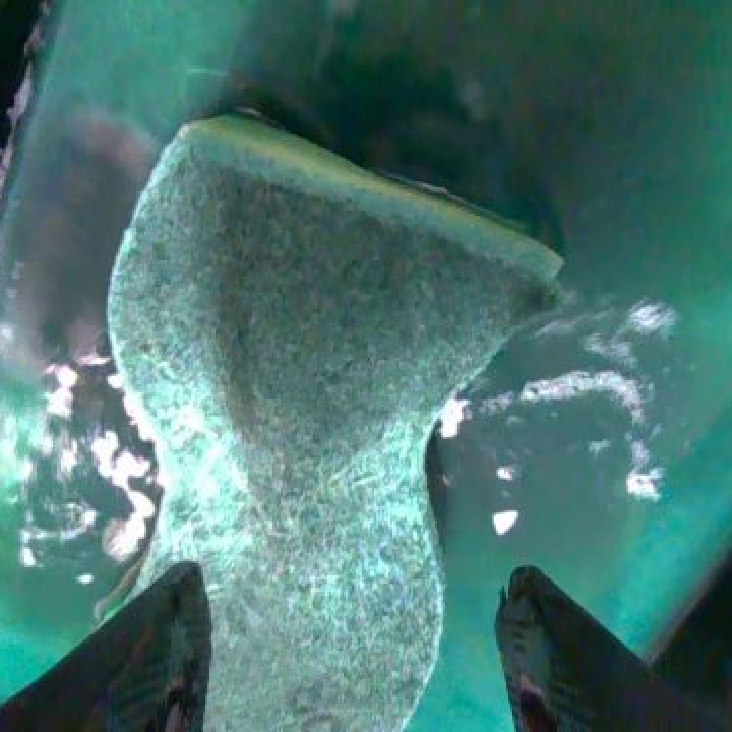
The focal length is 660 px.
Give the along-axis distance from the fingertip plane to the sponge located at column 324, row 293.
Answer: Close to 1.5 in.
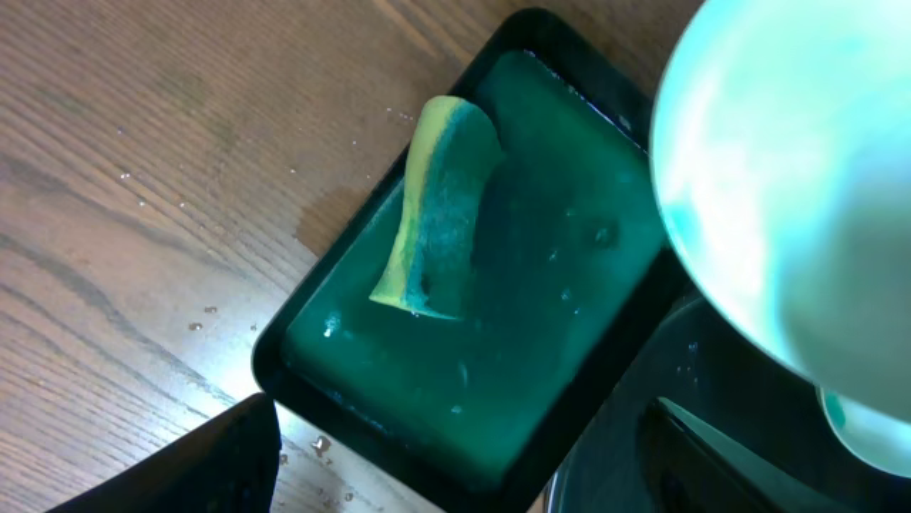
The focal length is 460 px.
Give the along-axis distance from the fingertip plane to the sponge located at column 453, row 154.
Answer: Close to 6.7 in.
